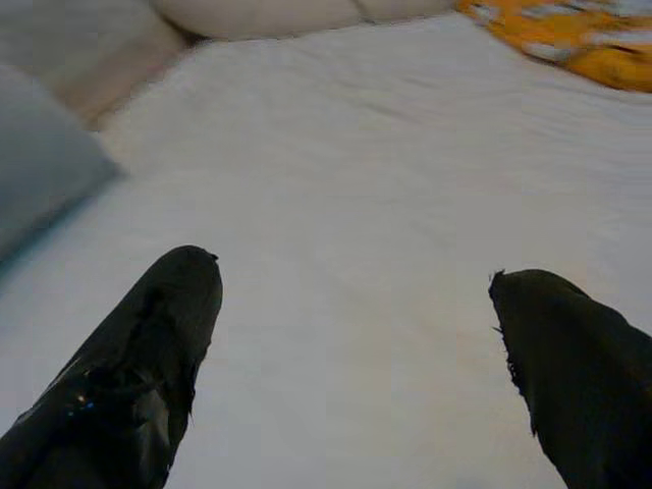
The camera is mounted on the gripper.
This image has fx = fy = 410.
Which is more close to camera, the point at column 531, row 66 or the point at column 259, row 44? The point at column 531, row 66
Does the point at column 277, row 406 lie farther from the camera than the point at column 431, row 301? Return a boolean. False
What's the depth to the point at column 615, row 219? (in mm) 360 mm
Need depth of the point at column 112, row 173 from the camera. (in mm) 486 mm
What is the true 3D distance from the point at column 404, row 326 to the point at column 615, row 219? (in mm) 223 mm
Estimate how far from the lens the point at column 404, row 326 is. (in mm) 288 mm
